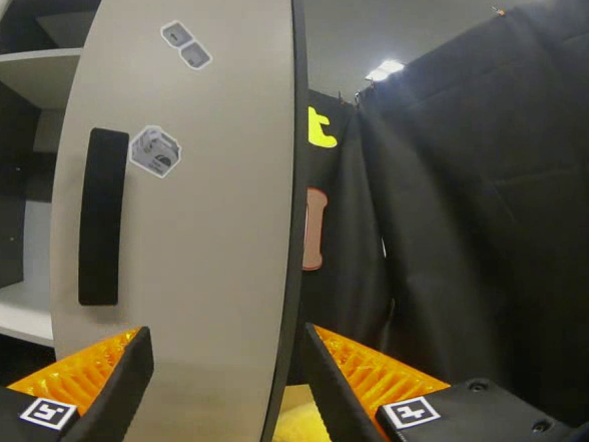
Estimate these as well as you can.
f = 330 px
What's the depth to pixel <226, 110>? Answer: Maybe 32.4 centimetres.
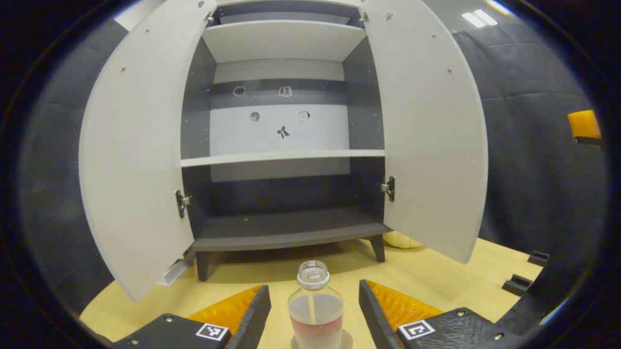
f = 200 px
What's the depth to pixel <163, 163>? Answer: Maybe 30.1 centimetres.
